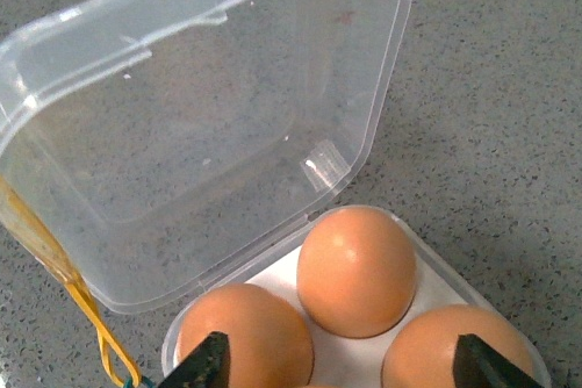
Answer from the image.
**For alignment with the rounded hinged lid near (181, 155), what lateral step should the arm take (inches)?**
Probably 2.7 inches to the left.

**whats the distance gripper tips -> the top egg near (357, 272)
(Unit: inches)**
The top egg near (357, 272) is 1.9 inches away.

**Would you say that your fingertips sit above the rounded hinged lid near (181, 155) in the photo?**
No.

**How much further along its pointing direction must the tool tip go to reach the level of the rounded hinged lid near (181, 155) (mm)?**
The rounded hinged lid near (181, 155) is 157 millimetres ahead.

